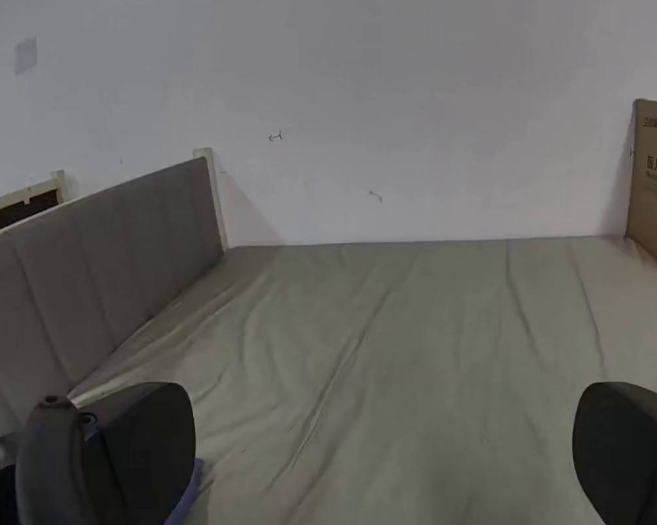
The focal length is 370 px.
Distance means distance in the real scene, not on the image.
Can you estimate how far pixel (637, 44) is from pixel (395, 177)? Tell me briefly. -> roughly 99.2cm
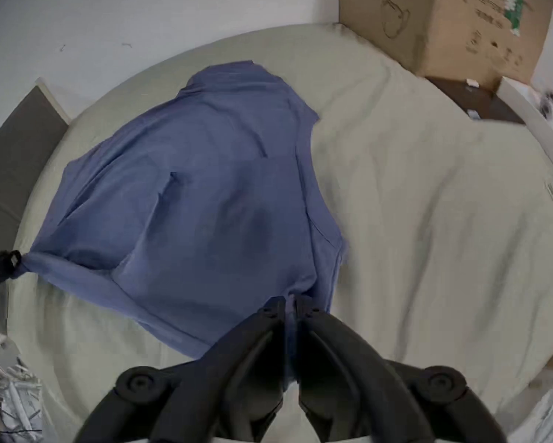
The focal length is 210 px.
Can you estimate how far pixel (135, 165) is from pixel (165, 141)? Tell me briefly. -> roughly 6.0cm
